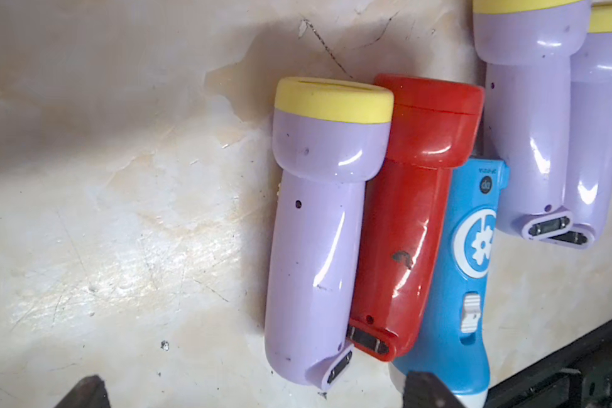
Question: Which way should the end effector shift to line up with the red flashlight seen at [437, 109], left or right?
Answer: right

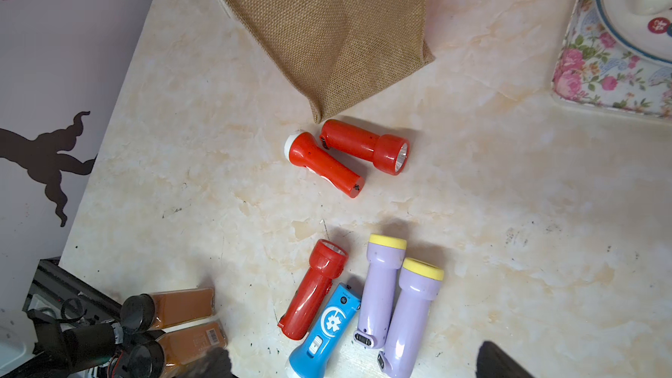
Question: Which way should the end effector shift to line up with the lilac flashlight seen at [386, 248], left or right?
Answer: right

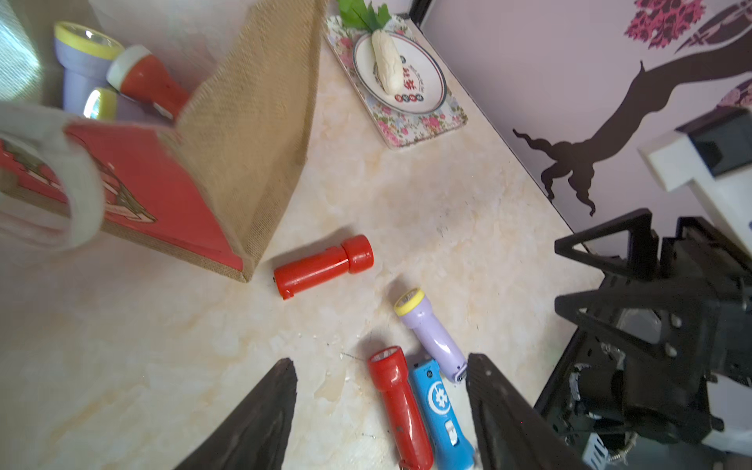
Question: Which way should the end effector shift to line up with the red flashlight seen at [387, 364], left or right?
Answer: right

